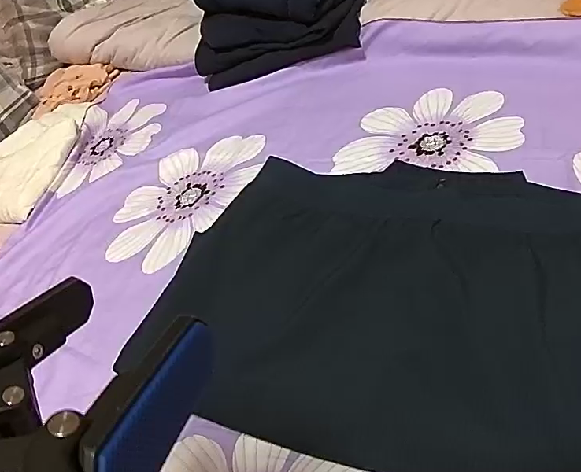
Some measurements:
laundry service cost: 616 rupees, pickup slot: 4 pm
**How much is the distance from the dark navy garment at column 428, row 298 to pixel column 274, row 105?**
43.3 centimetres

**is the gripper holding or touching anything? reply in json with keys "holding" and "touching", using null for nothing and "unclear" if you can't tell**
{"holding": null, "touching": "unclear"}

**How far back from the lens is pixel column 549, row 341?**
36.4 centimetres

**i need the depth for pixel column 274, row 105**
74.5 centimetres

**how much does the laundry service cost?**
the laundry service costs 616 rupees.

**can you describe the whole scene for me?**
a dark garment is spread out on a purple sheet printed with big white flowers, and a stack of folded dark clothes sits behind it. there's some white, peach and plaid fabric off to the left. part of a black and blue gripper shows at the lower left.

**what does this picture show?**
a dark skirt-like garment laid out on a purple flowered sheet, with a gripper reaching in from the lower left.

**Work out which of the dark navy garment at column 428, row 298 and the purple flowered bedspread at column 578, row 78 is closer to the camera.**
the dark navy garment

